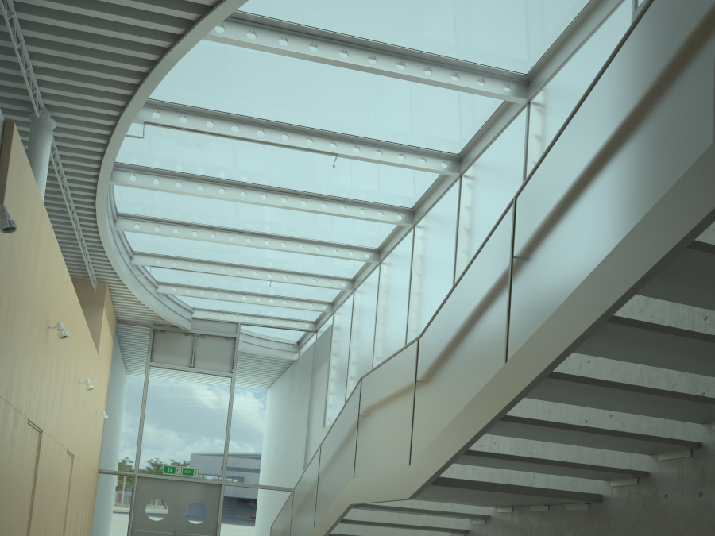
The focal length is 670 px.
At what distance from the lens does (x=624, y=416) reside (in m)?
5.02

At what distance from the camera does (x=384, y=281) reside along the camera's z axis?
12.2m

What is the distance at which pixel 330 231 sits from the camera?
39.5 feet

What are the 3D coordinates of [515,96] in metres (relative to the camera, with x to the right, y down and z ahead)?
(1.69, -1.73, 8.02)

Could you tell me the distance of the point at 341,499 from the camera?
6.44m

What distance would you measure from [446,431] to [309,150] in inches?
217

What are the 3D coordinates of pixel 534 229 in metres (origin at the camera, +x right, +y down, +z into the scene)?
(0.95, -0.19, 3.83)

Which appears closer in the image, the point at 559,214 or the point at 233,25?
the point at 559,214

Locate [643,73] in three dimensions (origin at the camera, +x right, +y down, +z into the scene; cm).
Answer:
(121, -78, 321)

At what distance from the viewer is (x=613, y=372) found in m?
5.31

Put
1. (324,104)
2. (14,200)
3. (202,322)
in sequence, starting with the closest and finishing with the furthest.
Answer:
(14,200), (324,104), (202,322)

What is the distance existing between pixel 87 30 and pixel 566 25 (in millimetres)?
4367

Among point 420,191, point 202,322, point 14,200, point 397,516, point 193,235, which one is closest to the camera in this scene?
point 14,200

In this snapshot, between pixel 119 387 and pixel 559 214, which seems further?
pixel 119 387

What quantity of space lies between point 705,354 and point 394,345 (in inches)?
302

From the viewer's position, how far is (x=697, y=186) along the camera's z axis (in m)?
2.64

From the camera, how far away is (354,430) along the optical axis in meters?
6.50

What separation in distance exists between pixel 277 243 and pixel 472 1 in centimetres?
605

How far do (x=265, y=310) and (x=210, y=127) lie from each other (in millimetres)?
7896

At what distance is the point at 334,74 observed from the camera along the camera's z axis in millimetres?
8099

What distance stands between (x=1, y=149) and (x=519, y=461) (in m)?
4.62

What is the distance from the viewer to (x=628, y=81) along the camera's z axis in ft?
10.9

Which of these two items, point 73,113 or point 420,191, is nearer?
point 73,113
